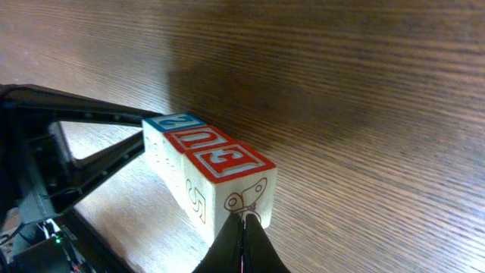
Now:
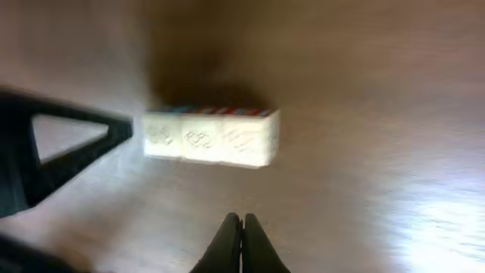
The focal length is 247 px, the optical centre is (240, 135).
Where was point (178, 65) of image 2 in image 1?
[197, 72]
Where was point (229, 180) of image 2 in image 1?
hidden
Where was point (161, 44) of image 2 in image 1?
[180, 45]
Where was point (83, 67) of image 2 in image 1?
[116, 66]
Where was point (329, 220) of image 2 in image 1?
out of view
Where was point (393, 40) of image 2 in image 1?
out of view
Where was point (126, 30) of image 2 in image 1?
[149, 28]
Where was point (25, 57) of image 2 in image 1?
[77, 53]
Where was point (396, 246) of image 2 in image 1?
out of view
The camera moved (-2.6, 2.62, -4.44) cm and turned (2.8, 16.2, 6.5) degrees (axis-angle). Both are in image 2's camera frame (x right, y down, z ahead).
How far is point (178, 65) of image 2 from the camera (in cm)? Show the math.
Same point in image 1: (197, 72)
Lens distortion: small
Corrected for the turn = (197, 72) rotated by (-2.8, -16.2, -6.5) degrees = (113, 89)
Disparity in x = 113 − 178 = -65 px
Pixels from centre = 113 − 240 = -127 px
Depth = (focal length × move right − pixels from centre × move ahead) / disparity = (247 × (-2.6) − (-127) × (-4.44)) / (-65) = (-642.2 − 563.88) / (-65) = -1206.08 / (-65) = 18.6 cm
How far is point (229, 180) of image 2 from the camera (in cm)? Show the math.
Same point in image 1: hidden, so can't triangulate
Depth ≈ 19.8 cm
